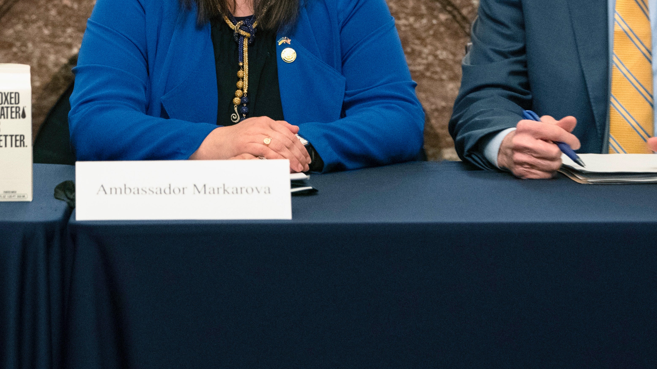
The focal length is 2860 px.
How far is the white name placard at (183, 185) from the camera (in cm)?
417.8
